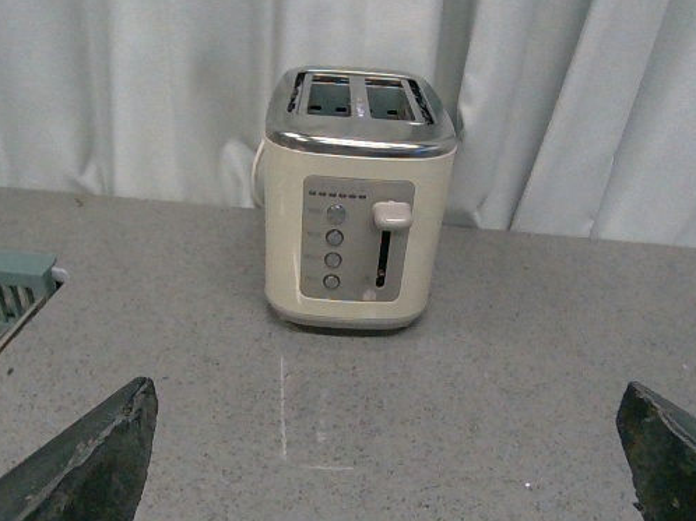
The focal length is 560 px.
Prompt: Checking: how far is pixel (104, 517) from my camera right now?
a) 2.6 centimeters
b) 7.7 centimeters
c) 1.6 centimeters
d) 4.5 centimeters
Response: b

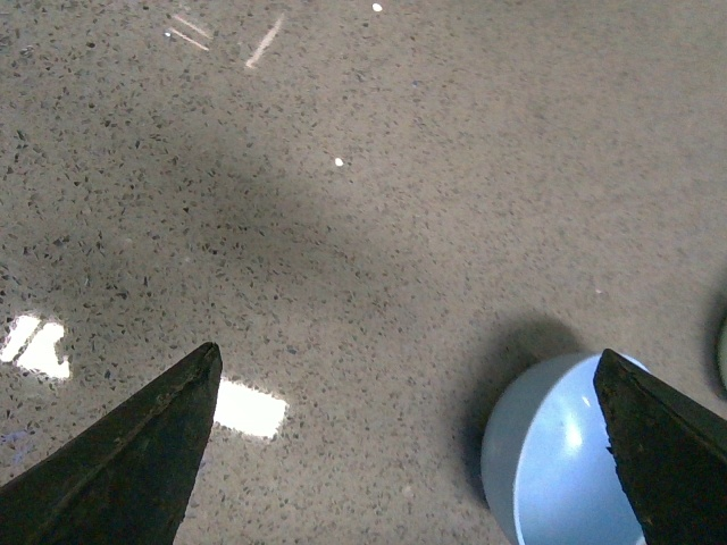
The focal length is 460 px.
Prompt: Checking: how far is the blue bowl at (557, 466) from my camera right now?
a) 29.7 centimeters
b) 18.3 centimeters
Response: a

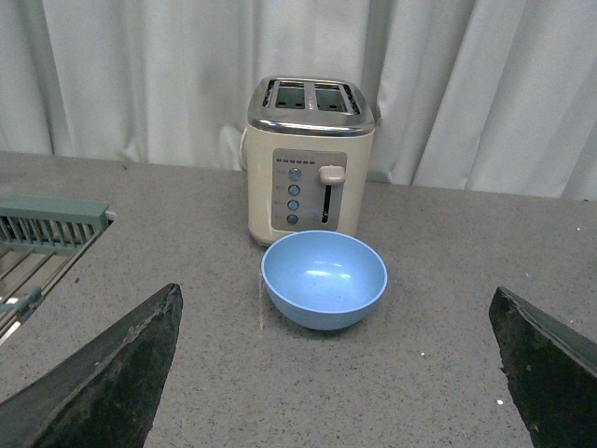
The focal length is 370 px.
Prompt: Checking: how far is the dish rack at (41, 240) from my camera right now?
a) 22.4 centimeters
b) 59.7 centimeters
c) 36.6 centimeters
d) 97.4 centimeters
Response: b

